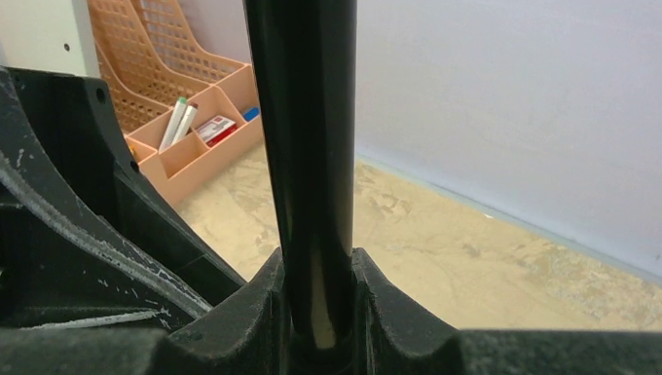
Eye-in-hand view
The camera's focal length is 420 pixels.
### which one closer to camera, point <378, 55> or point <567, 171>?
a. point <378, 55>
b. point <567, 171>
b

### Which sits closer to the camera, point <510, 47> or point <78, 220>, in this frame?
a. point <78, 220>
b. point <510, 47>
a

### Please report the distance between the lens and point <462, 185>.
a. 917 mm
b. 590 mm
b

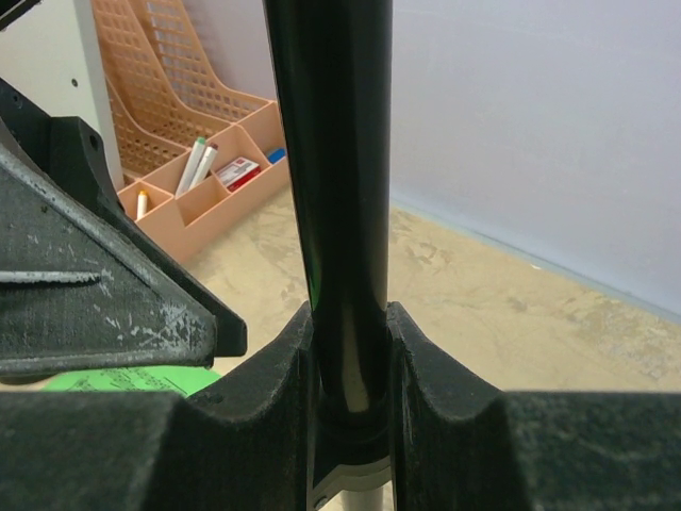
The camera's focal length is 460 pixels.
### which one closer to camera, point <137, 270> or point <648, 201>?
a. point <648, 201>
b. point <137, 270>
b

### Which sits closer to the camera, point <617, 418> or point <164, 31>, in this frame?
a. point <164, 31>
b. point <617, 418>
b

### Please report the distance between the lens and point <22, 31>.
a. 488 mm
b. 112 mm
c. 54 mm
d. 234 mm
a

